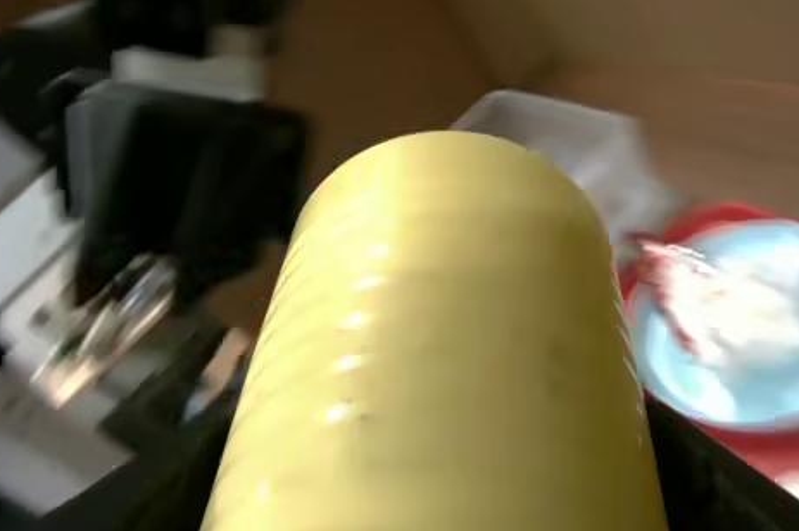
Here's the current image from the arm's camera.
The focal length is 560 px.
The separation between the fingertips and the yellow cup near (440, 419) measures 0.024 m.
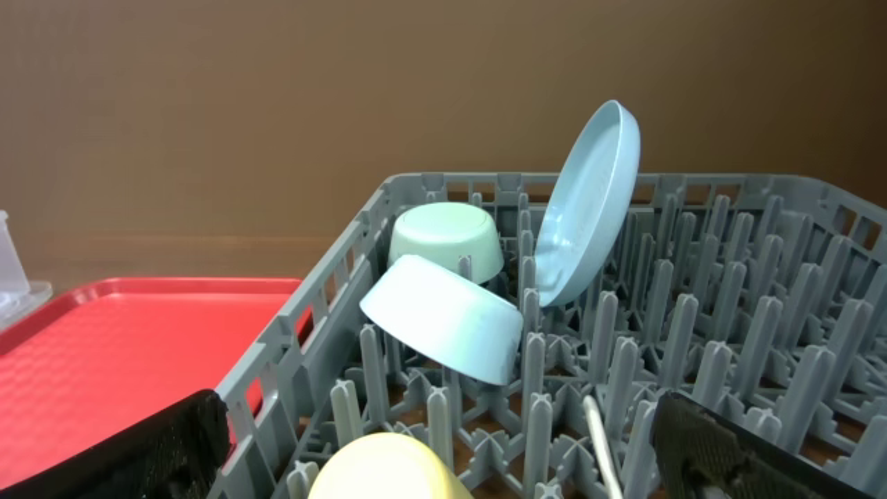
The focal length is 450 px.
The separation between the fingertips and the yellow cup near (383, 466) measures 0.097 m.
